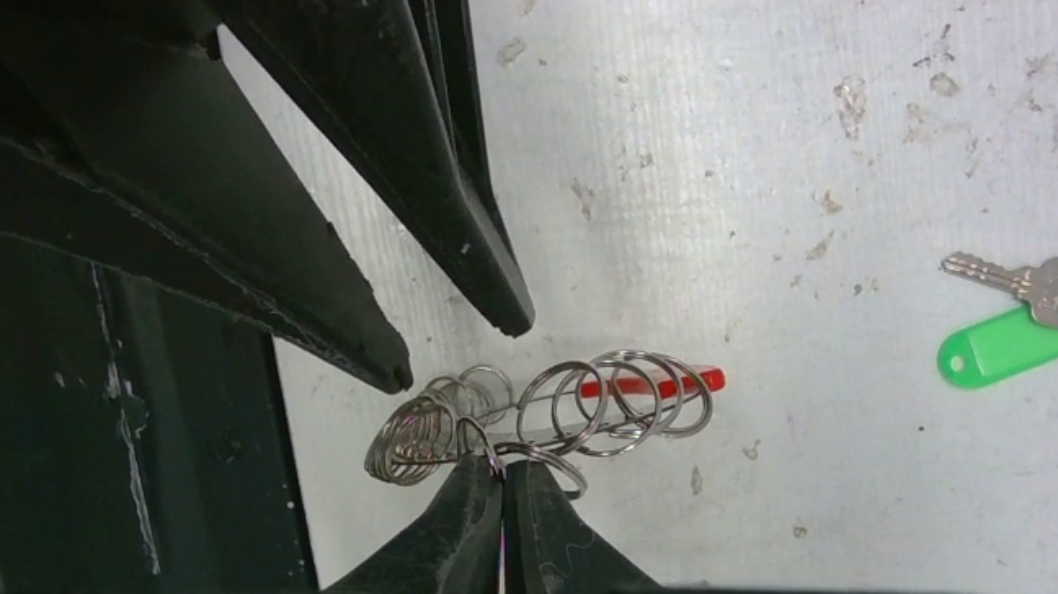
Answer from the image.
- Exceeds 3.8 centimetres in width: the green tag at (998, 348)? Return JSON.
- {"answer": false}
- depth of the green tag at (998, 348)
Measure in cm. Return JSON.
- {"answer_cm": 25.6}
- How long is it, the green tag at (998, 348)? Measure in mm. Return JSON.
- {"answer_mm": 40}
